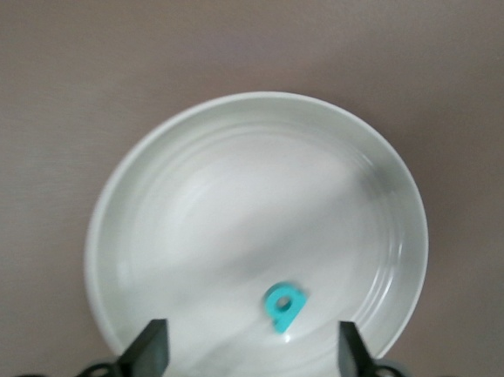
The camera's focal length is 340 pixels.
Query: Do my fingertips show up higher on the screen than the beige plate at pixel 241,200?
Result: No.
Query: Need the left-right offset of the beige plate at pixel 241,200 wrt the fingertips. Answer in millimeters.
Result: Maybe 11 millimeters left.
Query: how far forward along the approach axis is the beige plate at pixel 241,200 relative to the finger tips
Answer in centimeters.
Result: It's 5.0 centimeters.
